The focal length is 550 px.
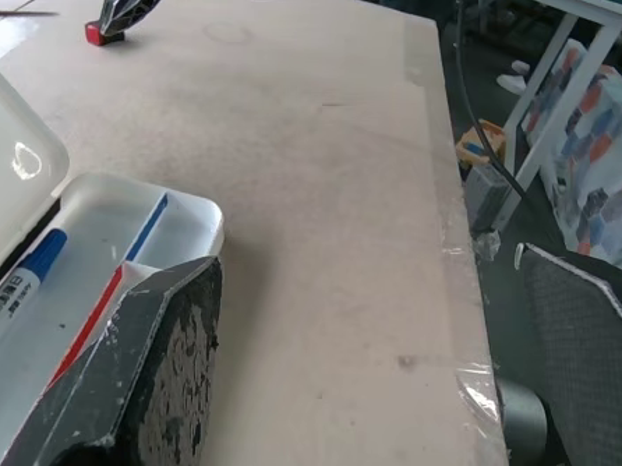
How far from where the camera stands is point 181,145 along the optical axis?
36.4 centimetres

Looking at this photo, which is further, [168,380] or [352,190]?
[352,190]

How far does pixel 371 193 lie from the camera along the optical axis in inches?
14.64

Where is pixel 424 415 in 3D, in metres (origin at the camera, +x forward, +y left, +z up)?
(0.249, -0.052, -0.084)

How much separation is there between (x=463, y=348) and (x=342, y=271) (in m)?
0.077

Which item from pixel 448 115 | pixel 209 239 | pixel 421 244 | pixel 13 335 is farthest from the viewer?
pixel 448 115

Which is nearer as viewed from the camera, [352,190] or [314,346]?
[314,346]

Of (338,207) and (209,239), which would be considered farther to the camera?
(338,207)

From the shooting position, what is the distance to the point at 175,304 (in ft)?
0.248

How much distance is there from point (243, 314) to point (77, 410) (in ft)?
0.694

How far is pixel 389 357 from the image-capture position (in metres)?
0.270

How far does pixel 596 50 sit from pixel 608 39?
0.037 metres

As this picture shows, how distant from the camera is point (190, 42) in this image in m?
0.476

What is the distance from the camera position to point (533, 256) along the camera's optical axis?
0.324ft

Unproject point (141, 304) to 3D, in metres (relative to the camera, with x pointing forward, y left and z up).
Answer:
(0.075, 0.023, -0.010)

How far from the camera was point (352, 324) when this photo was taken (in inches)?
11.08

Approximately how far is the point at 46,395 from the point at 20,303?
198 mm

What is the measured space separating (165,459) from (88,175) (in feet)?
0.841

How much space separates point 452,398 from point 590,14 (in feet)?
4.158

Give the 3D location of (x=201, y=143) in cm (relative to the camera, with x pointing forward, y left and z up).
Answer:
(37.1, 7.3, 6.0)

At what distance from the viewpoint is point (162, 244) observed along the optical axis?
286mm

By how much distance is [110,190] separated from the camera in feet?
0.987

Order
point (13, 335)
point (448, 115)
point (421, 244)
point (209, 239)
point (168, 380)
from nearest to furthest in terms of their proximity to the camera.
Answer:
1. point (168, 380)
2. point (13, 335)
3. point (209, 239)
4. point (421, 244)
5. point (448, 115)
